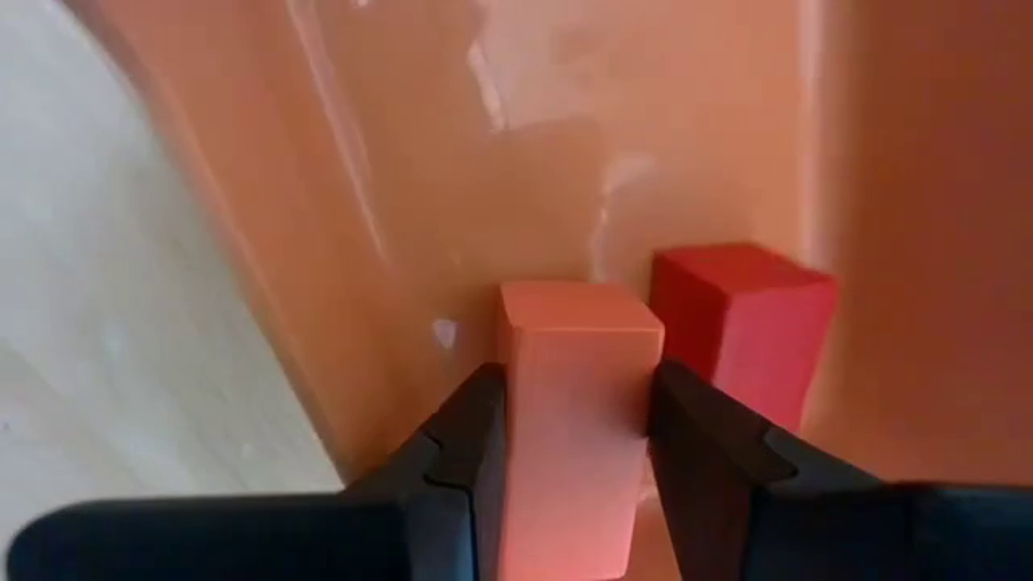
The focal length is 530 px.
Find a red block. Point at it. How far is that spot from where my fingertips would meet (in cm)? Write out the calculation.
Where the fingertips would meet: at (569, 382), depth ~ 10.9 cm
Red block: at (744, 305), depth ~ 10.9 cm
Ahead = object depth - fingertip depth = 10.9 - 10.9 = 0.0 cm
Right of the fingertips ~ 3.6 cm
Down from the fingertips ~ -1.6 cm
Total distance = sqrt(ahead**2 + right**2 + down**2) = sqrt(0.0**2 + 3.6**2 + (-1.6)**2) = 3.9 cm
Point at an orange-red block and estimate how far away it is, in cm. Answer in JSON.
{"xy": [583, 336], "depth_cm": 9.2}
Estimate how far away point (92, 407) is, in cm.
11.4
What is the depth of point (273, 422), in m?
0.126
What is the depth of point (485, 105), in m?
0.108
